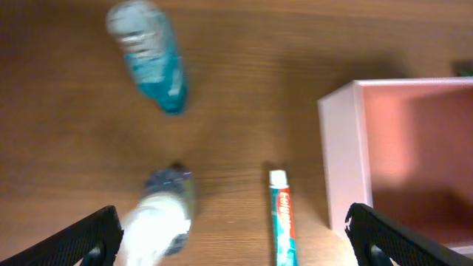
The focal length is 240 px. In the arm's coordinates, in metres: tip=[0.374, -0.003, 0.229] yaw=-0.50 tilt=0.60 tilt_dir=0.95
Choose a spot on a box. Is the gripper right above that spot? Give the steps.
Box: pixel (396, 122)
Going straight down, the gripper lands at: (221, 182)
Offset right in the image ≈ 0.266 m
Offset up in the image ≈ 0.092 m
Image right, in the arm's axes = (cos(yaw), sin(yaw)) = (cos(-0.50), sin(-0.50)) = (0.878, -0.479)
Image up, in the arm's axes = (-sin(yaw), cos(yaw)) = (0.479, 0.878)
Move = offset right · image right + offset up · image up = 0.266 · (0.878, -0.479) + 0.092 · (0.479, 0.878) = (0.278, -0.047) m
Goal = tip + move = (0.374, -0.003) + (0.278, -0.047) = (0.652, -0.050) m
Distance to move = √(0.278² + (-0.047)²) = 0.282 m
Lined up (within 0.02 m)? 0.282 ≥ 0.02, so no
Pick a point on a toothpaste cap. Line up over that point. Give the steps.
Toothpaste cap: pixel (278, 179)
Going straight down, the gripper lands at: (221, 182)
Offset right in the image ≈ 0.075 m
Offset up in the image ≈ 0.005 m
Image right, in the arm's axes = (cos(yaw), sin(yaw)) = (cos(-0.50), sin(-0.50)) = (0.878, -0.479)
Image up, in the arm's axes = (-sin(yaw), cos(yaw)) = (0.479, 0.878)
Move = offset right · image right + offset up · image up = 0.075 · (0.878, -0.479) + 0.005 · (0.479, 0.878) = (0.068, -0.032) m
Goal = tip + move = (0.374, -0.003) + (0.068, -0.032) = (0.442, -0.035) m
Distance to move = √(0.068² + (-0.032)²) = 0.075 m
Lined up already (within 0.02 m)? 0.075 ≥ 0.02, so no
